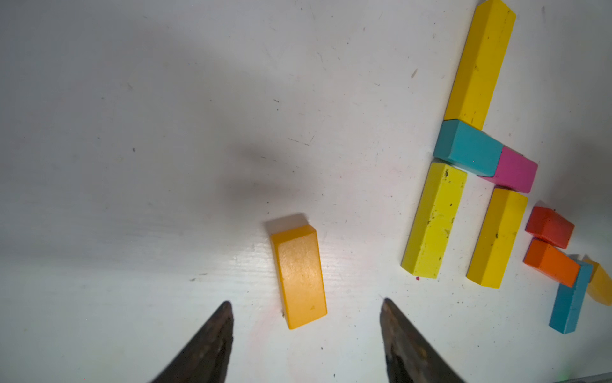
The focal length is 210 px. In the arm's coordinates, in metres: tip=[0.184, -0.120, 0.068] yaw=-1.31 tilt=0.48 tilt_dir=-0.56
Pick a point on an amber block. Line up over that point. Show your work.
Amber block: pixel (300, 275)
Going straight down, the gripper lands at: (280, 263)
Offset right in the image ≈ 0.013 m
Offset up in the image ≈ -0.010 m
Image right, in the arm's axes = (cos(yaw), sin(yaw)) = (cos(-1.31), sin(-1.31)) = (0.258, -0.966)
Image up, in the arm's axes = (-sin(yaw), cos(yaw)) = (0.966, 0.258)
Move = offset right * image right + offset up * image up = 0.013 * (0.258, -0.966) + (-0.010) * (0.966, 0.258) = (-0.006, -0.015) m
New position = tip + move = (0.184, -0.120) + (-0.006, -0.015) = (0.178, -0.135) m
Distance to move = sqrt((-0.006)^2 + (-0.015)^2) = 0.016 m
Already lined up (within 0.02 m)? 0.016 < 0.02, so yes
